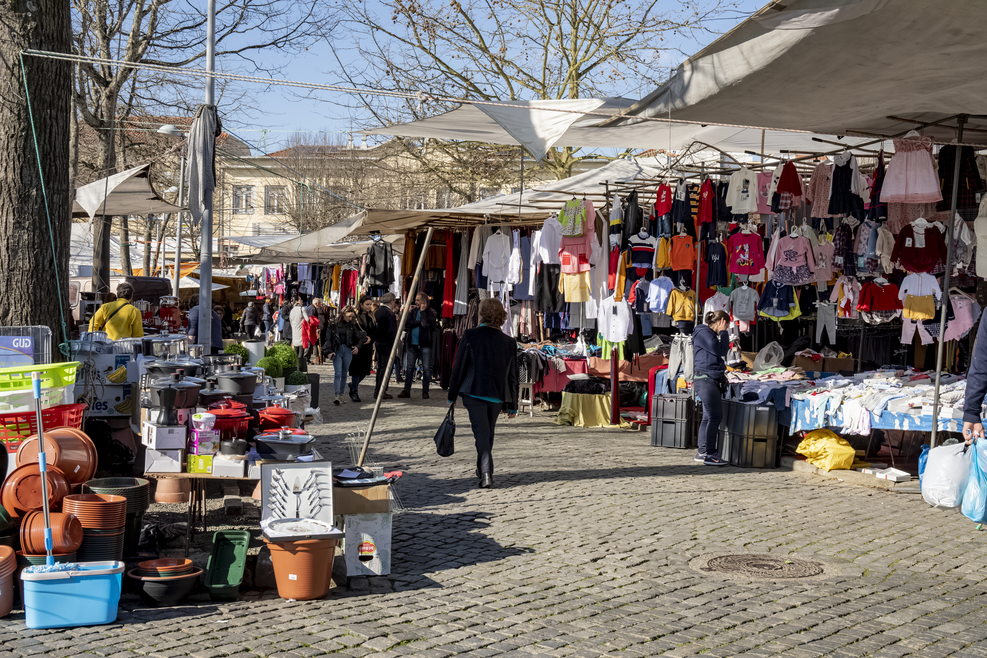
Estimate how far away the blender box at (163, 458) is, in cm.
631.6
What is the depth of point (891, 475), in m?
9.391
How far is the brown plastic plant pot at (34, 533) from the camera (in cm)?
523.8
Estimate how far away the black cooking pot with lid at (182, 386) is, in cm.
641.0
